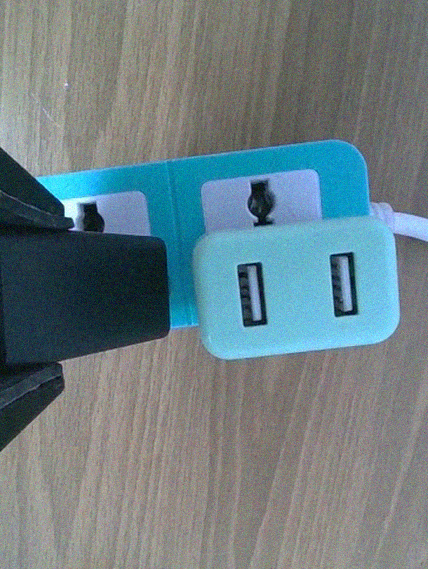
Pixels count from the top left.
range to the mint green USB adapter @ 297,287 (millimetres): 82
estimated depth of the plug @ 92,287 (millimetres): 91
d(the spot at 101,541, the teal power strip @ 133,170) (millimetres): 133
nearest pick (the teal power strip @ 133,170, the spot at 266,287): spot at 266,287
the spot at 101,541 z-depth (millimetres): 164
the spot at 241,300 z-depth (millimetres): 85
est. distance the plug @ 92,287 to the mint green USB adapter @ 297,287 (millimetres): 40
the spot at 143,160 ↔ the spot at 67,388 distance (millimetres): 83
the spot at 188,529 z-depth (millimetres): 164
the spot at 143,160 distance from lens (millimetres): 153
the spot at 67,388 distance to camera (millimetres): 160
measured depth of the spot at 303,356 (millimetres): 158
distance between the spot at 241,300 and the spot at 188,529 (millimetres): 117
